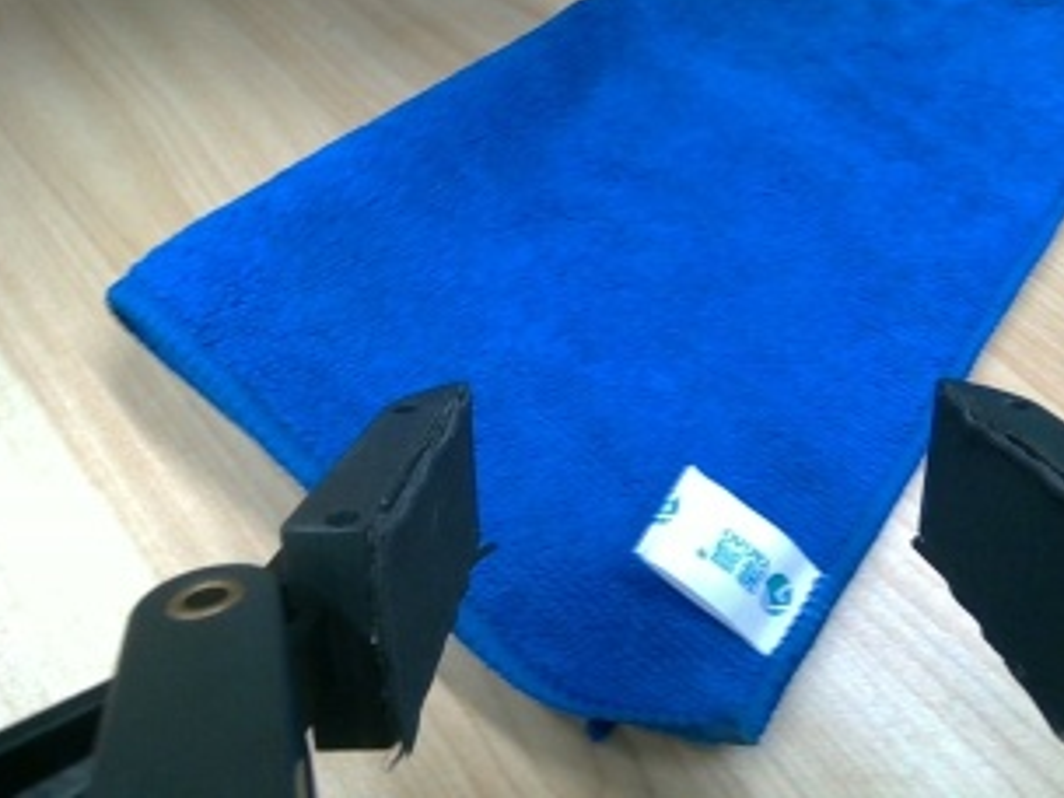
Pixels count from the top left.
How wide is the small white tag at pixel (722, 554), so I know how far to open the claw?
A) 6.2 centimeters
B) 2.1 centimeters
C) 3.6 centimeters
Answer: B
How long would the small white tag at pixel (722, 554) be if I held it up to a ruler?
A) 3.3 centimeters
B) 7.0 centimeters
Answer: A
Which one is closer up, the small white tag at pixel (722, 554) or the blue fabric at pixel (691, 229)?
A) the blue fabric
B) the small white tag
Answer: B
